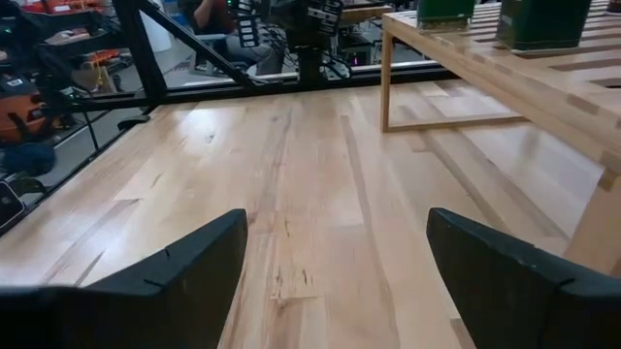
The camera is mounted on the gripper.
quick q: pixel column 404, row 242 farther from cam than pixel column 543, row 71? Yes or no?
yes

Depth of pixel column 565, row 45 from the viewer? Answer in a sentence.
Looking through the camera, pixel column 565, row 45 is about 173 mm away.

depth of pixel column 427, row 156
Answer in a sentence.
The image puts pixel column 427, row 156 at a depth of 419 mm.

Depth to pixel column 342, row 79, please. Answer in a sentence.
The distance between the lens and pixel column 342, row 79 is 722 mm.

